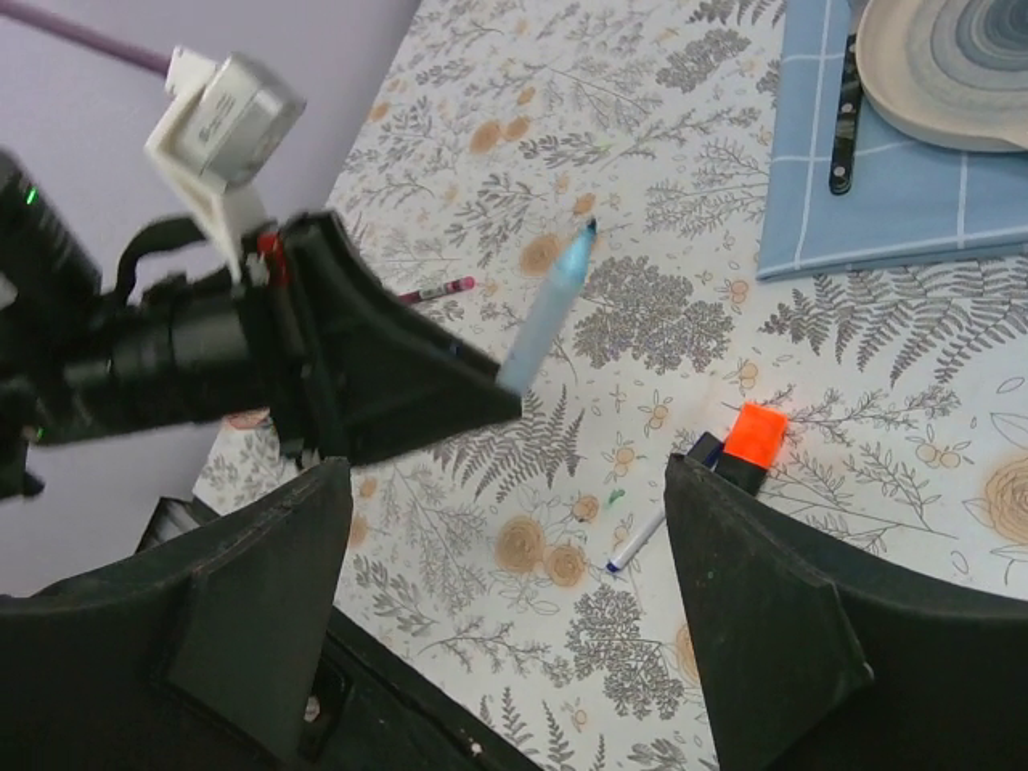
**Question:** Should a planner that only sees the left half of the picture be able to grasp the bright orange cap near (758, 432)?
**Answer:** No

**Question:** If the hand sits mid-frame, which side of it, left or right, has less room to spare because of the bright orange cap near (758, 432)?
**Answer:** Right

